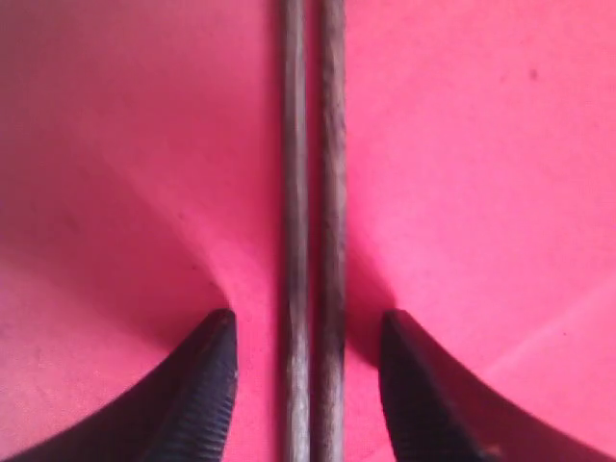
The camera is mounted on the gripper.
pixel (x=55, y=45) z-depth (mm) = 113
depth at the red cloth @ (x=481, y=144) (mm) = 124
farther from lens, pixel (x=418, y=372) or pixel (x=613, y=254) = pixel (x=613, y=254)
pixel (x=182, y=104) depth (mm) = 118
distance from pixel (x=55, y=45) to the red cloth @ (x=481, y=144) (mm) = 108
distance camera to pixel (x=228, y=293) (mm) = 126
